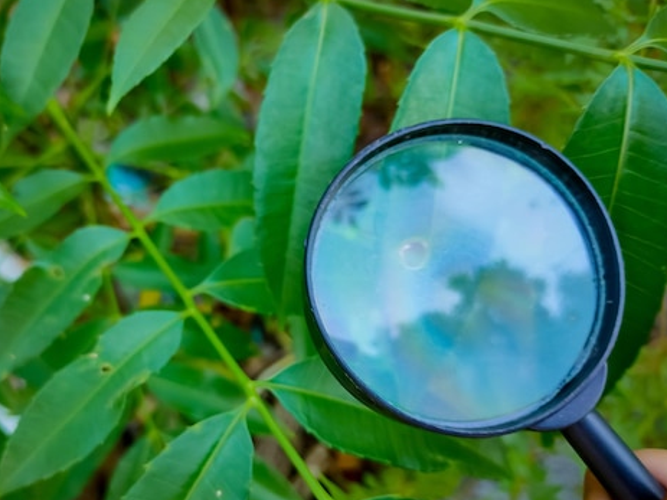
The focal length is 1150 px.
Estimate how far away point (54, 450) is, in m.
0.331
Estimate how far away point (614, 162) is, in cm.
30.9
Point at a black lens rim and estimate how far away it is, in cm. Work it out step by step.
Pixel: (589, 228)
Edge pixels: (356, 398), (587, 179)
Size in the image = sqrt((587 - 356)^2 + (398 - 179)^2) = 318 px
Real size: about 8.3 cm
Depth = focal length * real size / size in the image = 1150 * 8.3 / 318 = 30.0 cm
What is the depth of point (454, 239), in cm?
31.9
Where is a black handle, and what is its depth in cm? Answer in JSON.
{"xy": [615, 469], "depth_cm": 28.3}
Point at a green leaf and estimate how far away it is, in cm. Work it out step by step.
Pixel: (636, 190)
Edge pixels: (621, 375), (624, 67)
Size in the image = sqrt((624 - 621)^2 + (375 - 67)^2) = 308 px
Real size: about 8.3 cm
Depth = focal length * real size / size in the image = 1150 * 8.3 / 308 = 31.0 cm
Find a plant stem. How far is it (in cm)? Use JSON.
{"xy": [192, 310], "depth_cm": 35.0}
